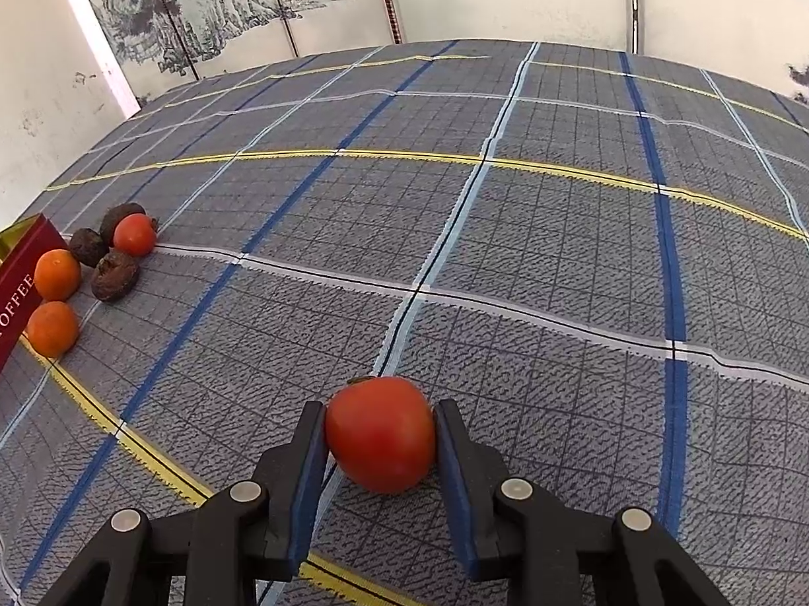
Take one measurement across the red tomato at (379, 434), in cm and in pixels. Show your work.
Real size ≈ 3.4 cm
Edge pixels: (378, 376), (382, 494)
Apparent size = √((382 - 378)² + (494 - 376)²) = 118 px
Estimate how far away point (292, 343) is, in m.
0.164
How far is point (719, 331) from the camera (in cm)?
11.9
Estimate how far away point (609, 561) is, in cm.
6.0
